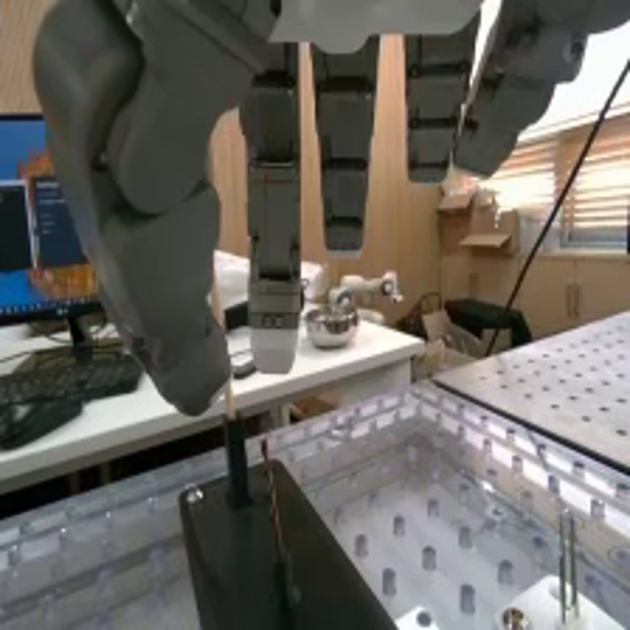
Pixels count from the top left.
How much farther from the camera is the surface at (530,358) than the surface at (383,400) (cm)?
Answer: 6.6
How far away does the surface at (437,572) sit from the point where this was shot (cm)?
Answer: 18.3
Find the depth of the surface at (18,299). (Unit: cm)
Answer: 78.4
